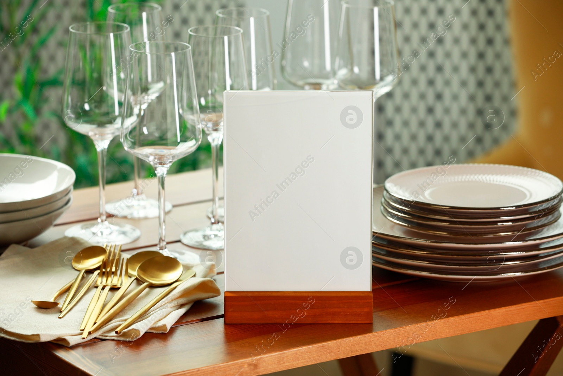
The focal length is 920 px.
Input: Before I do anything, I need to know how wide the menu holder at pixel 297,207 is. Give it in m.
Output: Roughly 0.137 m.
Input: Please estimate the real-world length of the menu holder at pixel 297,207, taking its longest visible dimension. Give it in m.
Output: Roughly 0.217 m.
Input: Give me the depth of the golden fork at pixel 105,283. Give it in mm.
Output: Roughly 944 mm.
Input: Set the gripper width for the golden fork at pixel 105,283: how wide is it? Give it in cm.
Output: Roughly 2.2 cm.
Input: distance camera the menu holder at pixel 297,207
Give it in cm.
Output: Roughly 87.1 cm.
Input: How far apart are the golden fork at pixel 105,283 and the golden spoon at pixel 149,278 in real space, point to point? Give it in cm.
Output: Roughly 4.6 cm.
